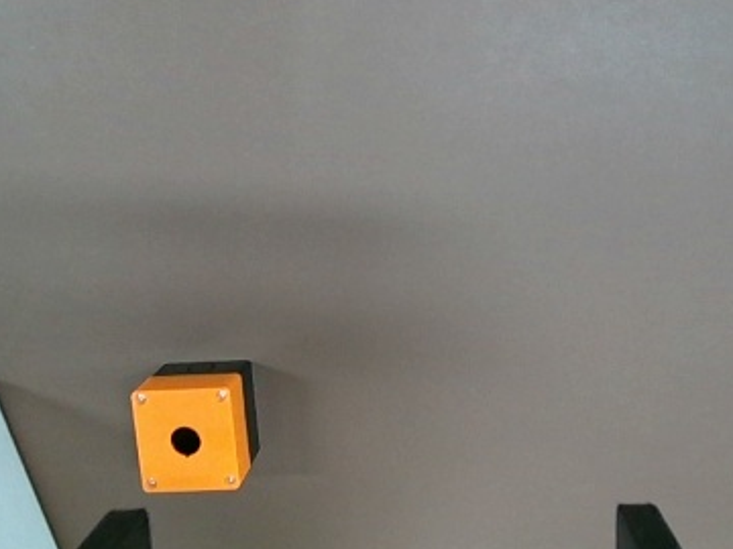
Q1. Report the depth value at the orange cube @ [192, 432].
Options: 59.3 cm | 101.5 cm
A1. 59.3 cm

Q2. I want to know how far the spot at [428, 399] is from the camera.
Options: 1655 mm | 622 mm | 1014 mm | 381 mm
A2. 622 mm

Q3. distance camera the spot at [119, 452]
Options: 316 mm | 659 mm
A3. 659 mm

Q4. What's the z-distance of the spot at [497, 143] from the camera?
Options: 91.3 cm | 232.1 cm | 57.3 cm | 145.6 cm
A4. 57.3 cm

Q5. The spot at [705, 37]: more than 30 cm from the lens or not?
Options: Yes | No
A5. Yes

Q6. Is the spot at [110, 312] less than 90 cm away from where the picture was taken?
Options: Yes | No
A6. Yes

